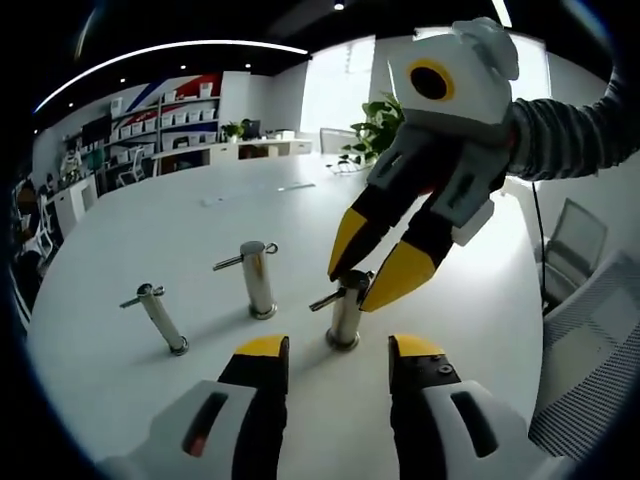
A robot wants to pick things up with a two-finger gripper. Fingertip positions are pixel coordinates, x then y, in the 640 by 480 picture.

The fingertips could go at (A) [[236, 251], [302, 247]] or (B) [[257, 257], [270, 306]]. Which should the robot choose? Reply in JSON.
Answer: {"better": "B", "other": "misses"}

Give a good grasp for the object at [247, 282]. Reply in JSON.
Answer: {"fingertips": [[235, 267], [291, 283]]}

